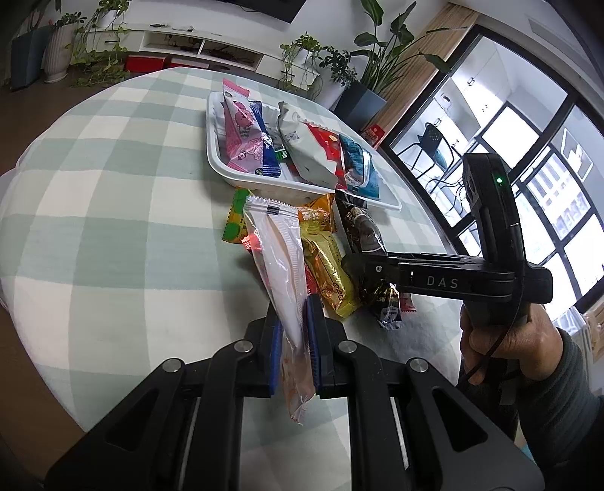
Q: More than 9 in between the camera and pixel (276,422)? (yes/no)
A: no
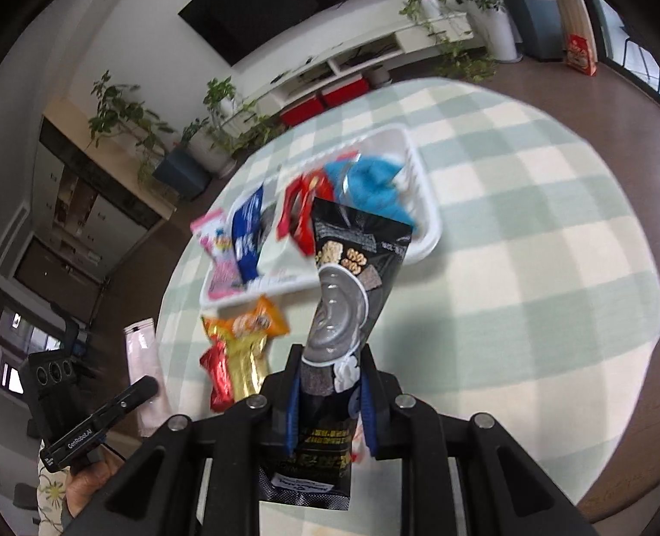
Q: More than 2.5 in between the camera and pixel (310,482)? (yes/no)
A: yes
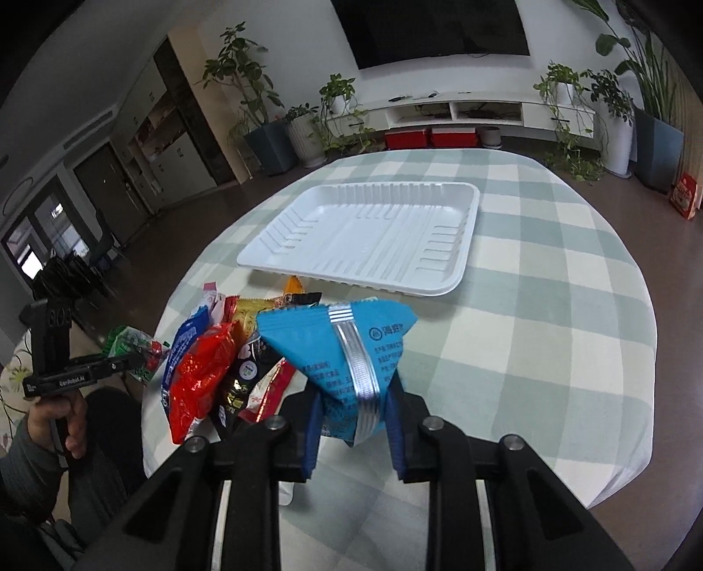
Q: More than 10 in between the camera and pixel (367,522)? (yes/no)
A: no
